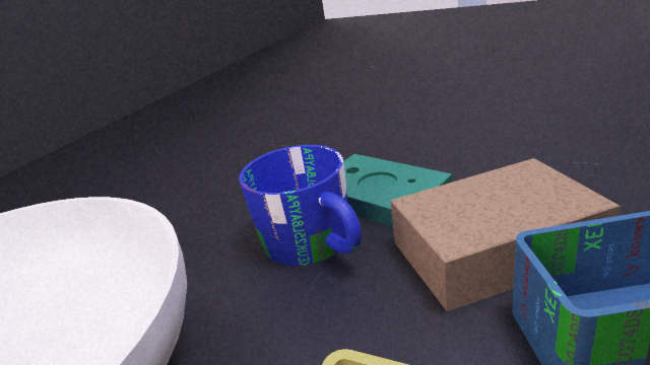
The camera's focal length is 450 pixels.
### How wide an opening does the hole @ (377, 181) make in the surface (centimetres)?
3.4

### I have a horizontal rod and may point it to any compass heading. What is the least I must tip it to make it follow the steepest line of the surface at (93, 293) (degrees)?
31

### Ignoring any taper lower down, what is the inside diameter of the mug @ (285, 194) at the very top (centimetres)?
7.2

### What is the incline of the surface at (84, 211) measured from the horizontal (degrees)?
86

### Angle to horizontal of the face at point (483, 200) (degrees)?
0

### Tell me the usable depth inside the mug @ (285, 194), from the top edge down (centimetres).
5.9

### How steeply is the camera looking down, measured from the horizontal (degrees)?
28

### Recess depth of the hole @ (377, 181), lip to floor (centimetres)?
0.3

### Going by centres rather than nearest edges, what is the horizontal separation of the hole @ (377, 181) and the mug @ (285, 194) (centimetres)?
7.7

